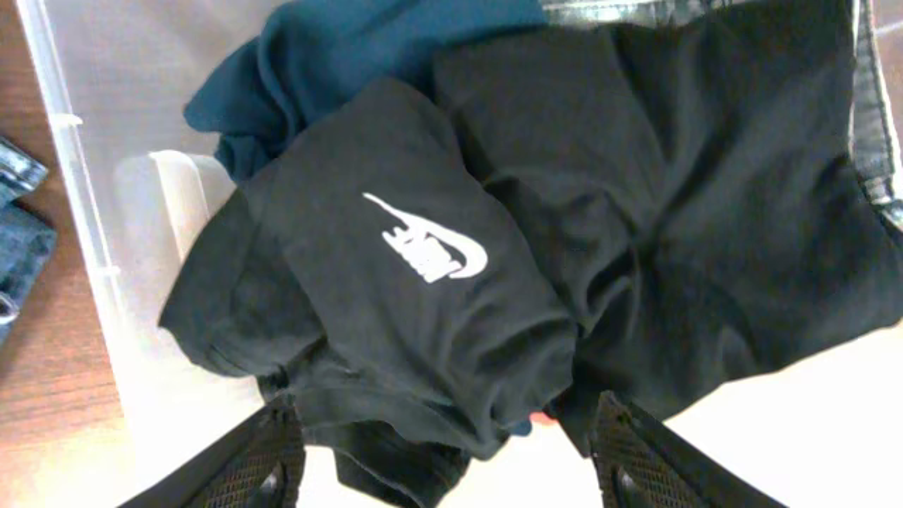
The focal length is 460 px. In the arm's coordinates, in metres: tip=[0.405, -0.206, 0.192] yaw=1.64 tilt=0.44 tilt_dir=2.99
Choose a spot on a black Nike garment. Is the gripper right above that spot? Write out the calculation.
Black Nike garment: pixel (418, 339)
Spot straight below the gripper: (428, 337)
Error right in the picture ≈ -0.004 m
Error up in the picture ≈ -0.001 m
Picture right, in the arm's axes = (cos(yaw), sin(yaw)) = (cos(1.64), sin(1.64)) = (-0.069, 0.998)
Picture up, in the arm's axes = (-sin(yaw), cos(yaw)) = (-0.998, -0.069)
Move = error right × picture right + error up × picture up = -0.004 × (-0.069, 0.998) + (-0.001) × (-0.998, -0.069) = (0.001, -0.004) m
Goal = tip + move = (0.405, -0.206) + (0.001, -0.004) = (0.406, -0.210) m
Length of the move = √(0.001² + (-0.004)²) = 0.004 m
Lined up (within 0.02 m)? 0.004 < 0.02, so yes
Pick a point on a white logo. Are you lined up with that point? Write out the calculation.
White logo: pixel (415, 244)
Spot straight below the gripper: (428, 337)
Error right in the picture ≈ -0.005 m
Error up in the picture ≈ 0.035 m
Picture right, in the arm's axes = (cos(yaw), sin(yaw)) = (cos(1.64), sin(1.64)) = (-0.069, 0.998)
Picture up, in the arm's axes = (-sin(yaw), cos(yaw)) = (-0.998, -0.069)
Move = error right × picture right + error up × picture up = -0.005 × (-0.069, 0.998) + 0.035 × (-0.998, -0.069) = (-0.035, -0.007) m
Goal = tip + move = (0.405, -0.206) + (-0.035, -0.007) = (0.370, -0.213) m
Length of the move = √((-0.035)² + (-0.007)²) = 0.036 m
Lined up (within 0.02 m)? 0.036 ≥ 0.02, so no
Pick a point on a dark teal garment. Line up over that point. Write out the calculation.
Dark teal garment: pixel (330, 44)
Spot straight below the gripper: (428, 337)
Error right in the picture ≈ -0.045 m
Error up in the picture ≈ 0.131 m
Picture right, in the arm's axes = (cos(yaw), sin(yaw)) = (cos(1.64), sin(1.64)) = (-0.069, 0.998)
Picture up, in the arm's axes = (-sin(yaw), cos(yaw)) = (-0.998, -0.069)
Move = error right × picture right + error up × picture up = -0.045 × (-0.069, 0.998) + 0.131 × (-0.998, -0.069) = (-0.128, -0.054) m
Goal = tip + move = (0.405, -0.206) + (-0.128, -0.054) = (0.277, -0.260) m
Length of the move = √((-0.128)² + (-0.054)²) = 0.139 m
Lined up before the move (within 0.02 m)? 0.139 ≥ 0.02, so no
